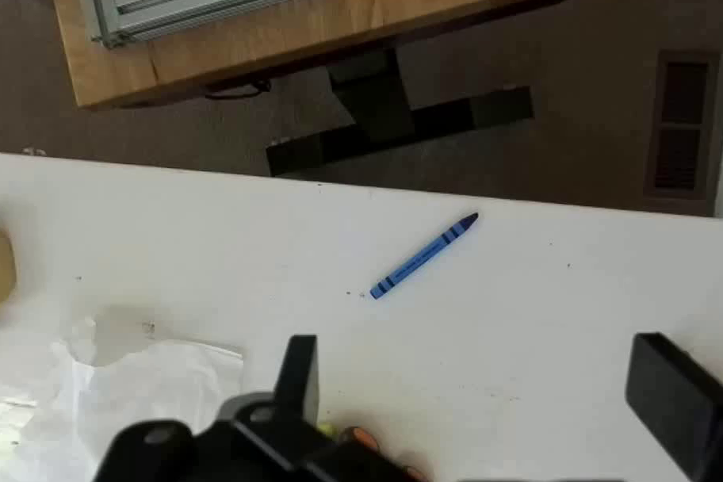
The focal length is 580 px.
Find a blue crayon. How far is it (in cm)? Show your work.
Position in the image: (453, 233)
Edges: (371, 296), (477, 214)
Size in pixels = √((477 − 371)² + (296 − 214)²) = 134 px
True size ≈ 8.6 cm
Distance from the camera = focal length × true size ÷ size in pixels = 580 × 8.6 ÷ 134 = 37.2 cm
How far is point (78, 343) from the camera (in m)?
0.395
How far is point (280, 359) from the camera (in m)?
0.398
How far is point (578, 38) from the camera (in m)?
1.274
